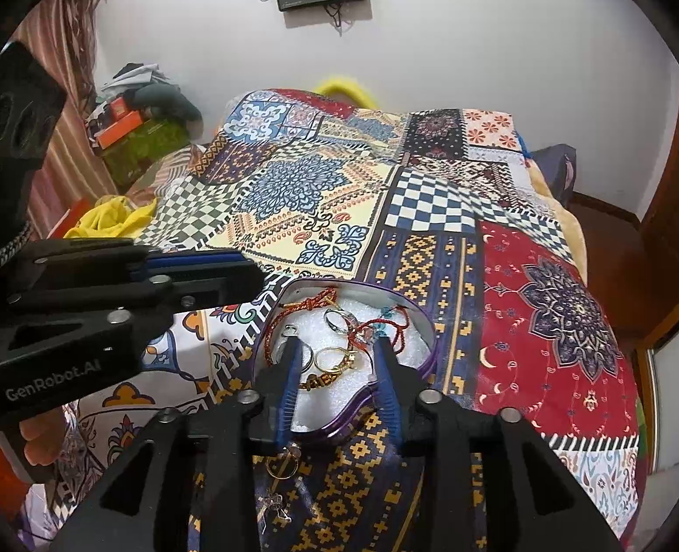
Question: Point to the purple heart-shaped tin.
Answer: (424, 326)

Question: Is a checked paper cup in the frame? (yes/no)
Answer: No.

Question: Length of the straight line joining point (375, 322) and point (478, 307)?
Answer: 7.6 cm.

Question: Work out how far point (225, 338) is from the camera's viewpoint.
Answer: 18.6 cm.

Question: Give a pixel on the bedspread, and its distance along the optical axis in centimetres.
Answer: (321, 199), 26.9 cm

